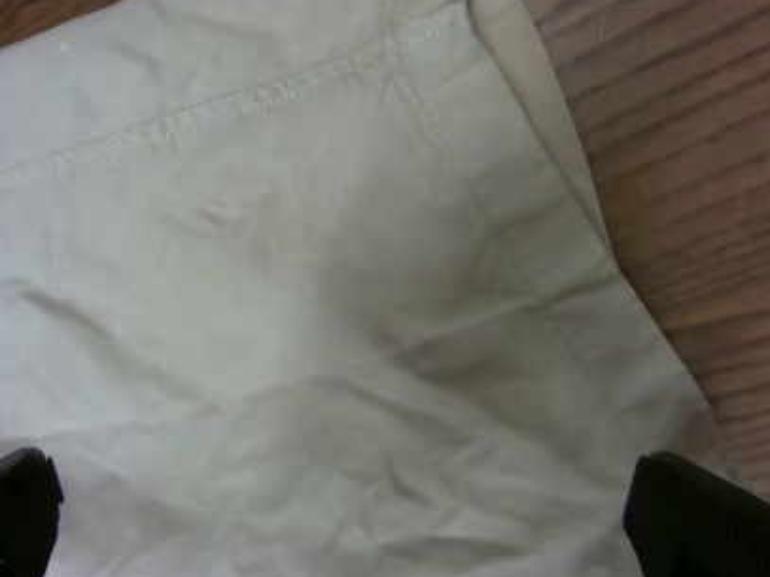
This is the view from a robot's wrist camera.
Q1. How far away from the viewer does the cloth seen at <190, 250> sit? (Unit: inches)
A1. The cloth seen at <190, 250> sits about 9.4in away.

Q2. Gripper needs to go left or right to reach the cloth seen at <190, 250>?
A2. For the cloth seen at <190, 250>, it's left.

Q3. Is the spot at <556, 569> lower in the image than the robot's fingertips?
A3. Yes.

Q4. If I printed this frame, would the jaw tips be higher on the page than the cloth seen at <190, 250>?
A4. No.

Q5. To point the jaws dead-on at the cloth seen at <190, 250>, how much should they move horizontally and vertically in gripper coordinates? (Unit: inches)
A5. It's 2.4in to the left and 1.0in down in the gripper's frame.

